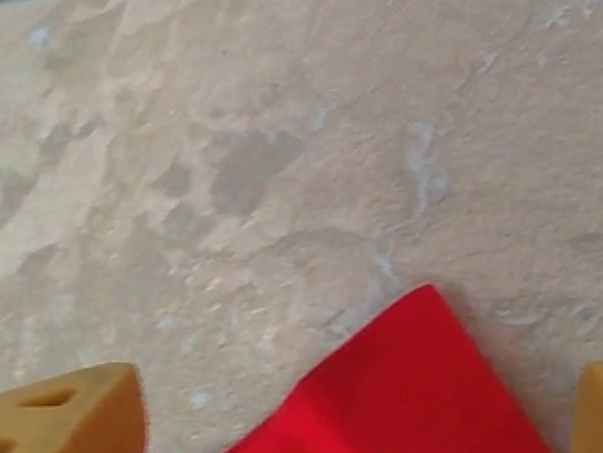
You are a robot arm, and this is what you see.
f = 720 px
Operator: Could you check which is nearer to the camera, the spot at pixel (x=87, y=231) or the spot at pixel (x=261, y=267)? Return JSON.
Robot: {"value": "spot at pixel (x=261, y=267)"}
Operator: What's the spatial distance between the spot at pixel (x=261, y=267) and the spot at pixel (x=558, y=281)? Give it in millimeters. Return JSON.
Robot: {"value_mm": 54}
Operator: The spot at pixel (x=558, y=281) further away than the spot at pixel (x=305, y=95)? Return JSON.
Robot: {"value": false}
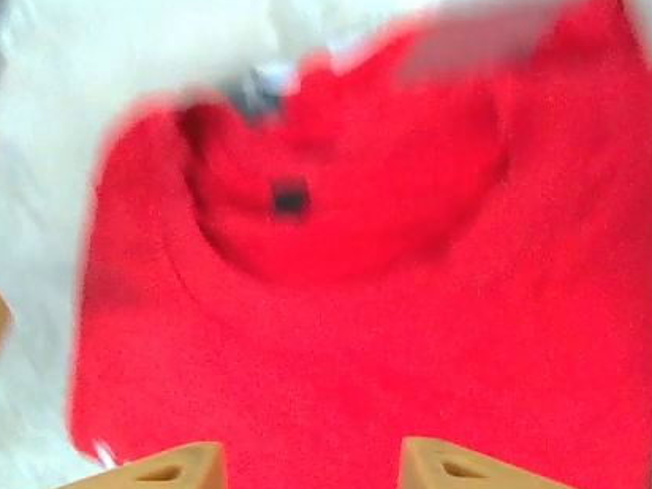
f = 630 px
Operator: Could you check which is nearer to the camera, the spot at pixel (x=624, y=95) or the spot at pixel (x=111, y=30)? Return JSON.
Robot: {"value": "spot at pixel (x=624, y=95)"}
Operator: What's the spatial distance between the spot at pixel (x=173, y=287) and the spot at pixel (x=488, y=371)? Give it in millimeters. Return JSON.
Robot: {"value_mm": 135}
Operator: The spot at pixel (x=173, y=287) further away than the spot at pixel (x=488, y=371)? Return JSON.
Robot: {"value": true}
